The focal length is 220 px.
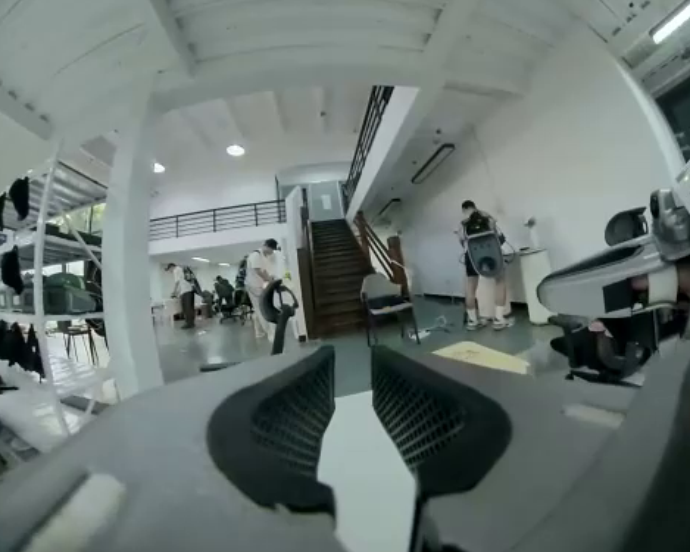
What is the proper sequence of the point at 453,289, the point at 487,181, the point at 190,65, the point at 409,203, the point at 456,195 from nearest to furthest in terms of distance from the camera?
1. the point at 190,65
2. the point at 487,181
3. the point at 456,195
4. the point at 453,289
5. the point at 409,203

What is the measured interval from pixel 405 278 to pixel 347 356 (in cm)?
141.4

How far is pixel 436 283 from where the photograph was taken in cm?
455.2

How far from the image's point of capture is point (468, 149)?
8.786ft

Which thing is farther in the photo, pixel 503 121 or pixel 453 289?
pixel 453 289

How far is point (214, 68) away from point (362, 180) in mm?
3417

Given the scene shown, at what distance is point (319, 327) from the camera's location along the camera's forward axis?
11.023ft

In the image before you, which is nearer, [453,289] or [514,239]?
[514,239]

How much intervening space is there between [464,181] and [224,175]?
22.174 ft

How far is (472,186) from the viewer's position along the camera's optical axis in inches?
111.83

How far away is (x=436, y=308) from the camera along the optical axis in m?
3.692

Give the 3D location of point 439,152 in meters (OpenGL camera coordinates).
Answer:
(1.253, 1.592, -2.483)

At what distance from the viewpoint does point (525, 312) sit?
7.377ft

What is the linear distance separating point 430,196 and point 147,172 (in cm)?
433.5

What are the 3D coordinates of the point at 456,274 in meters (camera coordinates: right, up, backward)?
(2.016, -0.018, -3.782)

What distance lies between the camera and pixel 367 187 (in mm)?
4011

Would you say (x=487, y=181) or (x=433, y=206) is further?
(x=433, y=206)

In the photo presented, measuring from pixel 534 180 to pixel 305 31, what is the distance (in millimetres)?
2660

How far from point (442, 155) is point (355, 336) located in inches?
107.88

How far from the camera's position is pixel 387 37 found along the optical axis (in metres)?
1.114

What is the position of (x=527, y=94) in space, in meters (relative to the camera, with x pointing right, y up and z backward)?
(1.993, 1.846, -1.459)

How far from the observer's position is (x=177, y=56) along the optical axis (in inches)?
32.67

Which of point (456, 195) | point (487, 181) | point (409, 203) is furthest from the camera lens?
point (409, 203)
